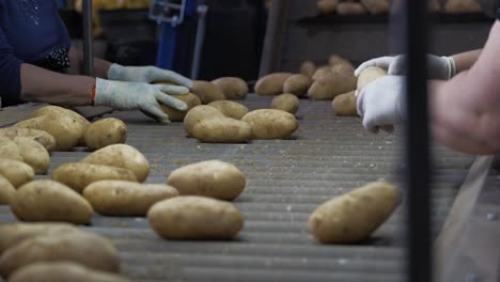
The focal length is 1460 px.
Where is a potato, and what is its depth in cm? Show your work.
Position in the image: (196, 218)
Opposite edges: (147, 216), (243, 220)
Apparent span = sqrt((243 - 147)^2 + (220 - 216)^2) = 96 px
Real span: about 11.8 cm
Distance from the camera = focal length * real span / apparent span = 1460 * 11.8 / 96 = 179.5 cm
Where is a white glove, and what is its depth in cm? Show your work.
Position in the image: (138, 96)
Opposite edges: (95, 92), (185, 103)
Apparent span = sqrt((185 - 95)^2 + (103 - 92)^2) = 91 px
Real span: about 17.6 cm
Distance from the camera = focal length * real span / apparent span = 1460 * 17.6 / 91 = 282.4 cm
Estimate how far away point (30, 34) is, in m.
3.107
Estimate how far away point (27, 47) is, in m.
3.113
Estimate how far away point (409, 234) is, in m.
1.467
